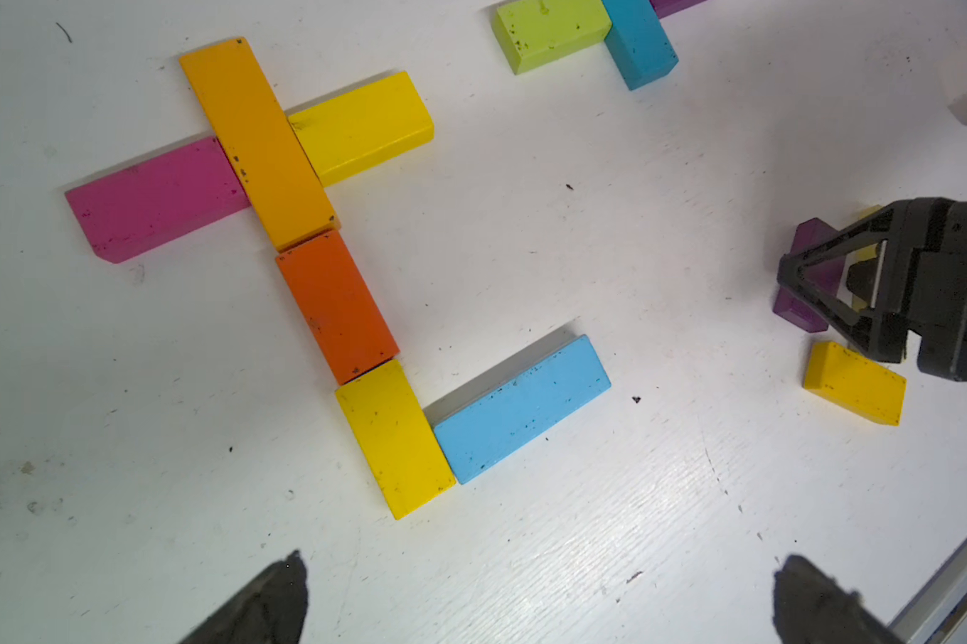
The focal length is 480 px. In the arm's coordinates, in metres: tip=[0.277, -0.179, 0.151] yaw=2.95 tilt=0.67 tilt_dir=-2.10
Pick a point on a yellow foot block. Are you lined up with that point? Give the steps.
Yellow foot block: at (397, 436)
Going straight down, the gripper lands at: (470, 477)
Gap right in the image ≈ -0.032 m
Gap up in the image ≈ 0.017 m
Image right, in the arm's axes = (cos(yaw), sin(yaw)) = (cos(2.95), sin(2.95)) = (-0.982, 0.190)
Image up, in the arm's axes = (-sin(yaw), cos(yaw)) = (-0.190, -0.982)
Move = gap right * image right + gap up * image up = -0.032 * (-0.982, 0.190) + 0.017 * (-0.190, -0.982) = (0.028, -0.023) m
Goal = tip + move = (0.277, -0.179) + (0.028, -0.023) = (0.305, -0.202) m
Length of the move = sqrt(0.028^2 + (-0.023)^2) = 0.036 m
Lined up (within 0.02 m)? 0.036 >= 0.02, so no
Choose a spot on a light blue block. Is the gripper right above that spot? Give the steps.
Light blue block: at (519, 409)
Going straight down, the gripper lands at: (470, 477)
Gap right in the image ≈ 0.023 m
Gap up in the image ≈ 0.028 m
Image right, in the arm's axes = (cos(yaw), sin(yaw)) = (cos(2.95), sin(2.95)) = (-0.982, 0.190)
Image up, in the arm's axes = (-sin(yaw), cos(yaw)) = (-0.190, -0.982)
Move = gap right * image right + gap up * image up = 0.023 * (-0.982, 0.190) + 0.028 * (-0.190, -0.982) = (-0.028, -0.023) m
Goal = tip + move = (0.277, -0.179) + (-0.028, -0.023) = (0.249, -0.202) m
Length of the move = sqrt((-0.028)^2 + (-0.023)^2) = 0.036 m
Lined up (within 0.02 m)? 0.036 >= 0.02, so no
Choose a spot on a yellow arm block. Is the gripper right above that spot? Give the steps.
Yellow arm block: at (362, 129)
Going straight down, the gripper lands at: (470, 477)
Gap right in the image ≈ -0.053 m
Gap up in the image ≈ 0.152 m
Image right, in the arm's axes = (cos(yaw), sin(yaw)) = (cos(2.95), sin(2.95)) = (-0.982, 0.190)
Image up, in the arm's axes = (-sin(yaw), cos(yaw)) = (-0.190, -0.982)
Move = gap right * image right + gap up * image up = -0.053 * (-0.982, 0.190) + 0.152 * (-0.190, -0.982) = (0.023, -0.159) m
Goal = tip + move = (0.277, -0.179) + (0.023, -0.159) = (0.300, -0.338) m
Length of the move = sqrt(0.023^2 + (-0.159)^2) = 0.161 m
Lined up (within 0.02 m)? 0.161 >= 0.02, so no
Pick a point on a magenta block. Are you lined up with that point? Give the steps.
Magenta block: at (156, 198)
Going straight down, the gripper lands at: (470, 477)
Gap right in the image ≈ -0.133 m
Gap up in the image ≈ 0.112 m
Image right, in the arm's axes = (cos(yaw), sin(yaw)) = (cos(2.95), sin(2.95)) = (-0.982, 0.190)
Image up, in the arm's axes = (-sin(yaw), cos(yaw)) = (-0.190, -0.982)
Move = gap right * image right + gap up * image up = -0.133 * (-0.982, 0.190) + 0.112 * (-0.190, -0.982) = (0.109, -0.135) m
Goal = tip + move = (0.277, -0.179) + (0.109, -0.135) = (0.386, -0.314) m
Length of the move = sqrt(0.109^2 + (-0.135)^2) = 0.174 m
Lined up (within 0.02 m)? 0.174 >= 0.02, so no
